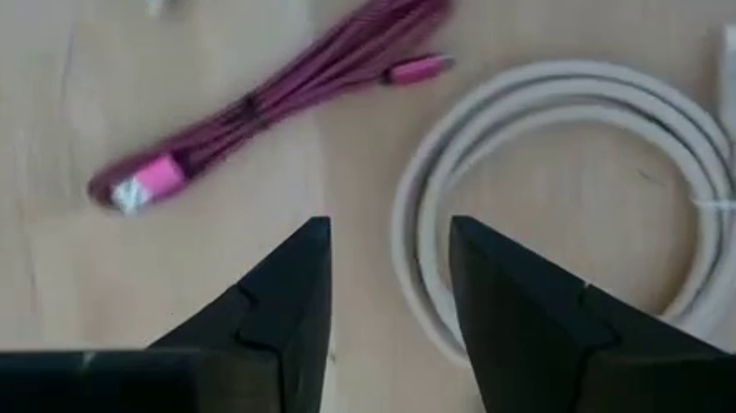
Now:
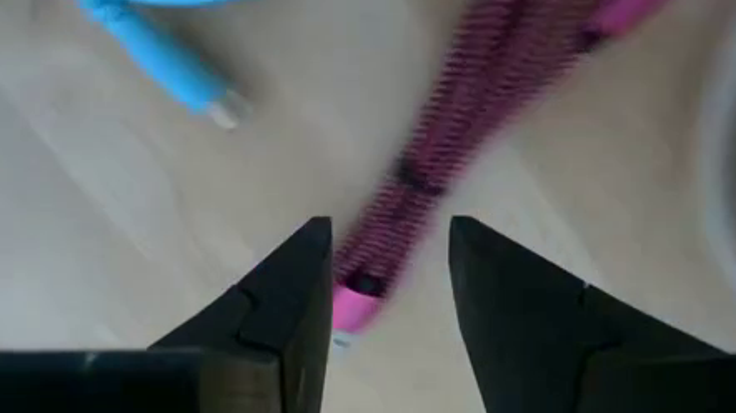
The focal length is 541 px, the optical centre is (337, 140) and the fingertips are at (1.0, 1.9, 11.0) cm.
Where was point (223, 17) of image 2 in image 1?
out of view
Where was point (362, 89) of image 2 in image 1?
[250, 38]
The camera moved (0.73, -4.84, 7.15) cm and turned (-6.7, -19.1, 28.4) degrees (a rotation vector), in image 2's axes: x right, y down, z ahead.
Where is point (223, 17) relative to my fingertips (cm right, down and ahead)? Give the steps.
Same point in image 1: out of view, so can't triangulate
Depth by eye ≈ 15.2 cm
Right of the camera = (x - centre x) * depth / focal length = (223 - 337) * 15.2 / 541 = -3.2 cm
Down from the camera = (y - centre y) * depth / focal length = (17 - 140) * 15.2 / 541 = -3.5 cm
From the fingertips = (right, down, depth) - fingertips = (-3.2, -3.5, 15.2) - (1.0, 1.9, 11.0) = (-4.2, -5.4, 4.2) cm
Between the fingers? no
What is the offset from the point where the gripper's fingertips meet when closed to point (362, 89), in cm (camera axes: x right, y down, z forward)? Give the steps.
Same point in image 1: (250, 38)
Lens distortion: small
With the camera's turn undone = (250, 38) rotated by (6.7, 19.1, -28.4) degrees = (370, -15)
Parallax in y = -15 - 89 = -104 px
Pixels from centre = -15 - 140 = -155 px
Depth = (focal length * move down - pixels from centre * move ahead) / parallax = (541 * (-4.84) - (-155) * 7.15) / (-104) = (-2618.44 - (-1108.25)) / (-104) = -1510.19 / (-104) = 14.5 cm
Right of the camera = (x - centre x) * depth / focal length = (362 - 337) * 14.5 / 541 = 0.7 cm
Down from the camera = (y - centre y) * depth / focal length = (89 - 140) * 14.5 / 541 = -1.4 cm
From the fingertips = (right, down, depth) - fingertips = (0.7, -1.4, 14.5) - (1.0, 1.9, 11.0) = (-0.3, -3.3, 3.5) cm
Between the fingers? no
